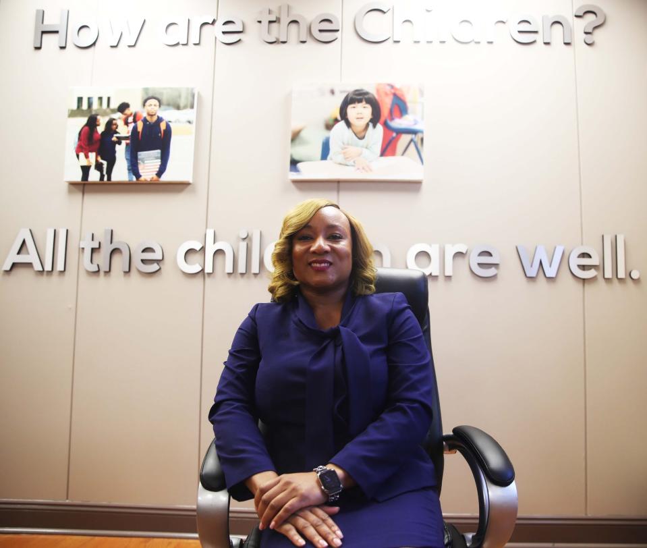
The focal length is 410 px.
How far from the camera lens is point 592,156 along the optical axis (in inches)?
88.6

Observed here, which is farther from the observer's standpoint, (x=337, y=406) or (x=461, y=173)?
(x=461, y=173)

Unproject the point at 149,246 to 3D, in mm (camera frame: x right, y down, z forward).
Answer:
(-964, -151, 2291)

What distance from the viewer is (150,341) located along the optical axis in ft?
7.45

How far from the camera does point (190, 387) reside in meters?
2.24

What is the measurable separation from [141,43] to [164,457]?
2.33 metres

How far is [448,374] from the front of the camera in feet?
7.19

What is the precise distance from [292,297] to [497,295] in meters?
1.26

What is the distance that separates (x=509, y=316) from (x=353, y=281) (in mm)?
1142

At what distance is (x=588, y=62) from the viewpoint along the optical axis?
2.29 m

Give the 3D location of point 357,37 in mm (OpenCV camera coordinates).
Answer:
(190, -1333, 2330)

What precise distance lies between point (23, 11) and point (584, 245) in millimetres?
3470

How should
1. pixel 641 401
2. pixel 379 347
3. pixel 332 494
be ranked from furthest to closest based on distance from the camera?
pixel 641 401 > pixel 379 347 > pixel 332 494

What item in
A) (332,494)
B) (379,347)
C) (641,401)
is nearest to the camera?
(332,494)

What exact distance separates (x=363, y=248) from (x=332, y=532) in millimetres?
885

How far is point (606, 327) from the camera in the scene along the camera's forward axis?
86.0 inches

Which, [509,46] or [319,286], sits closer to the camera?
[319,286]

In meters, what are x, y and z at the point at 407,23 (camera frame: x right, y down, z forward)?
(0.47, -1.41, 2.33)

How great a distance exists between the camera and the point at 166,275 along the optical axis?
90.0 inches

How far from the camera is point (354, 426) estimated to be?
1.22m

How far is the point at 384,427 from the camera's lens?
46.7 inches

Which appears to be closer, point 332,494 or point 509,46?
point 332,494

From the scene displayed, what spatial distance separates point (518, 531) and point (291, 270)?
1.85 metres
